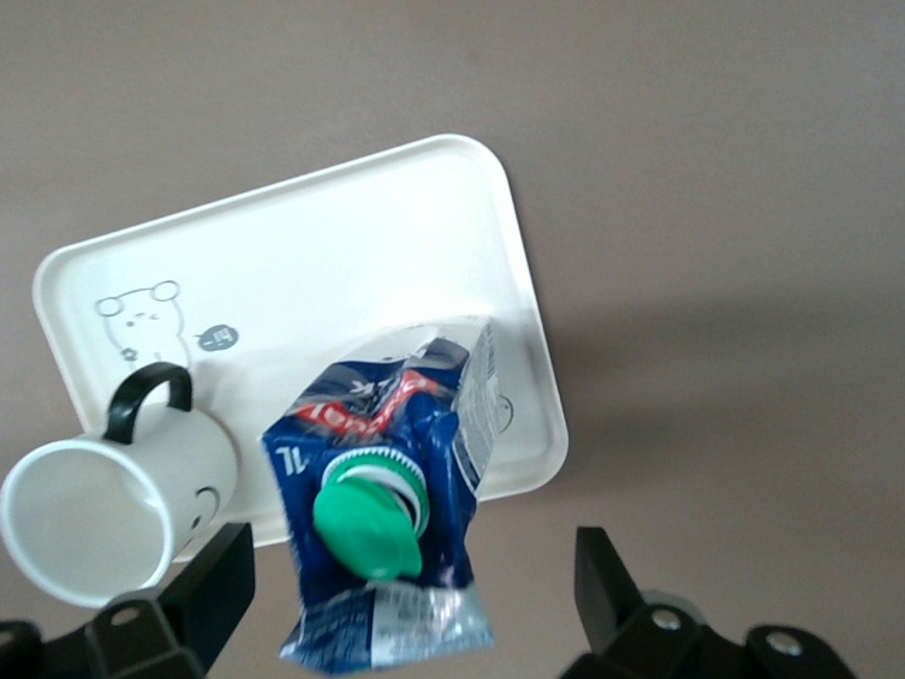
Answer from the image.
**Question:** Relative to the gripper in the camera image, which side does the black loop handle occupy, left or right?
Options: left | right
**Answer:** left

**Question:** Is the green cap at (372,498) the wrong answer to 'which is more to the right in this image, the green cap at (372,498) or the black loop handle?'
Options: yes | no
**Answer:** no

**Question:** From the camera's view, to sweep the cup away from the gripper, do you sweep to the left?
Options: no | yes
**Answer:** yes

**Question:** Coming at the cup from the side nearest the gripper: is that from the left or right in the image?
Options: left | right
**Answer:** right

